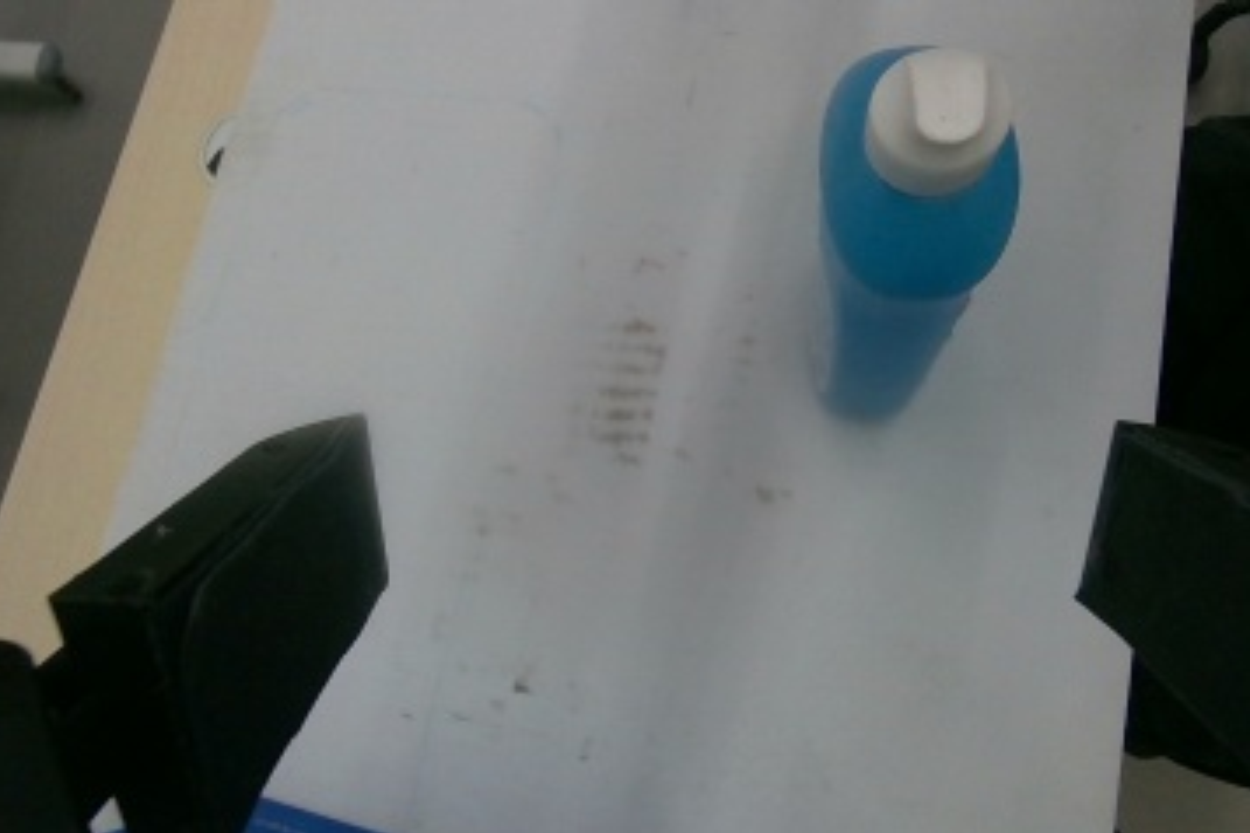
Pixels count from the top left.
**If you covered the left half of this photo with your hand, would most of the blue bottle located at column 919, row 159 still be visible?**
yes

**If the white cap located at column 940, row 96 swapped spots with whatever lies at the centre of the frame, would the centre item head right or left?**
right

